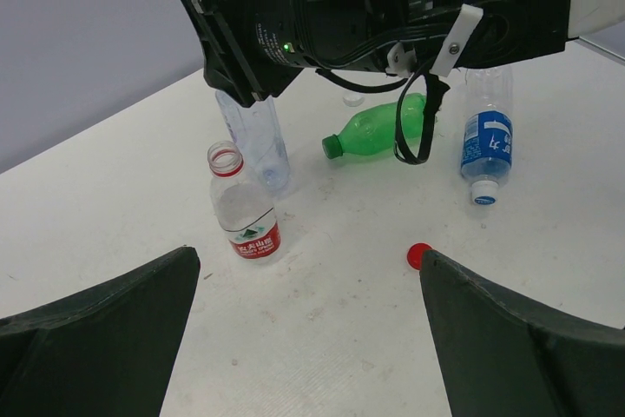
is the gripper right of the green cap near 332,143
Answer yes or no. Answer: no
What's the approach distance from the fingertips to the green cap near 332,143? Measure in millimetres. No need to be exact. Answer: 315
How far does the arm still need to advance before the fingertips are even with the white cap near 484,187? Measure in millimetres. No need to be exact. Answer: 243
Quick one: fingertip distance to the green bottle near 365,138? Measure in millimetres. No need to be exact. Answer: 383
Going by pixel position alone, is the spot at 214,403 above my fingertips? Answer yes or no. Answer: no
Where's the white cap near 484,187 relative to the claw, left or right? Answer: right
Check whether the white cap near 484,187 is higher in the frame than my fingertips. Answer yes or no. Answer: yes
